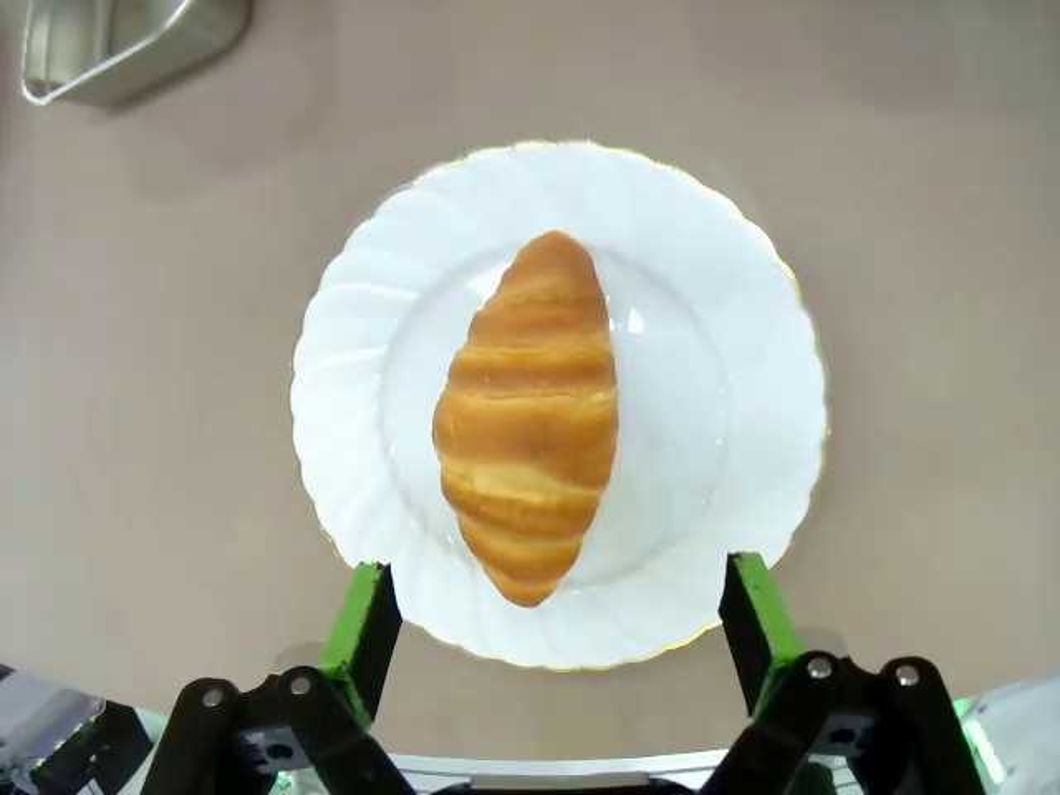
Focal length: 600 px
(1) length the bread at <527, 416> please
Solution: 12.3 cm
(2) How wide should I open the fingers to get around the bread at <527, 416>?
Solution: 6.5 cm
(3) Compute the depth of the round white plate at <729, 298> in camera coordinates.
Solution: 21.8 cm
